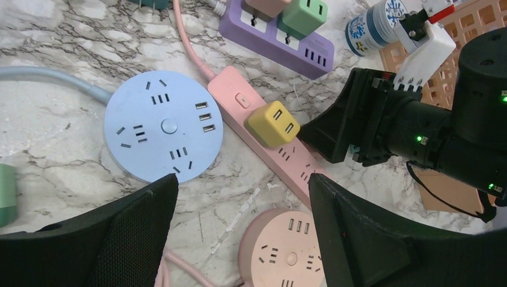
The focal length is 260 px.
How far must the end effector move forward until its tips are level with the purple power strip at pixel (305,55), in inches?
8.8 in
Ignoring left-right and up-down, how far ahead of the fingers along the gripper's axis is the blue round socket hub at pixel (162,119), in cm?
9.2 cm
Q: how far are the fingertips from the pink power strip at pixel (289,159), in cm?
16.4 cm
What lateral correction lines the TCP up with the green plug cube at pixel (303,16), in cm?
right: 6.2 cm
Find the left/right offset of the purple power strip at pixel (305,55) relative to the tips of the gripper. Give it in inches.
right: 2.9 in
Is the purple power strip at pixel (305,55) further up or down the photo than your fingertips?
up
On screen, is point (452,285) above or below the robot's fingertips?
below
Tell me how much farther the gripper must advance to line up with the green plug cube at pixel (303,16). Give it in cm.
21.5 cm
